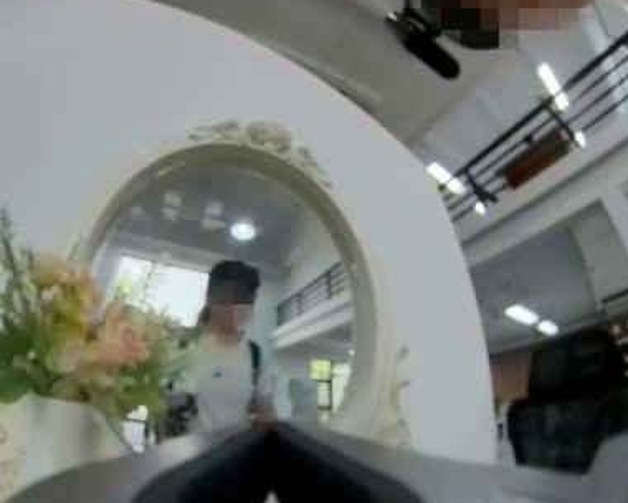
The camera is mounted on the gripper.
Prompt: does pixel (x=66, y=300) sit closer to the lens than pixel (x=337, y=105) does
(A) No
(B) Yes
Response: B

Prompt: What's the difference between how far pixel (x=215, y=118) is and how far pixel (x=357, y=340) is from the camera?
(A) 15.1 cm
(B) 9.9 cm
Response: B

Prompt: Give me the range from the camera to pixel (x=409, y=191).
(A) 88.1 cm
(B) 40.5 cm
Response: A

